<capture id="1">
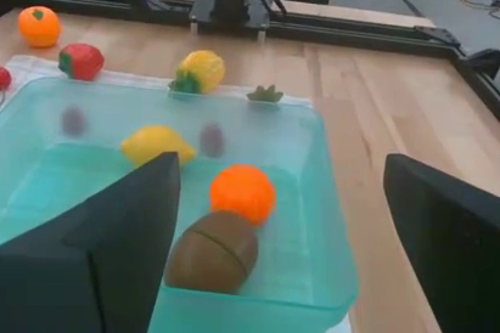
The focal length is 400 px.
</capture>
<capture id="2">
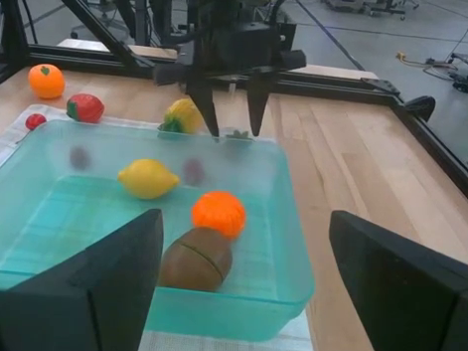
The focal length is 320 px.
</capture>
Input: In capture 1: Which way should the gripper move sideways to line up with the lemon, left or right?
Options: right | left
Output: left
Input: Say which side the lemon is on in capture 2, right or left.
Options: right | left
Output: left
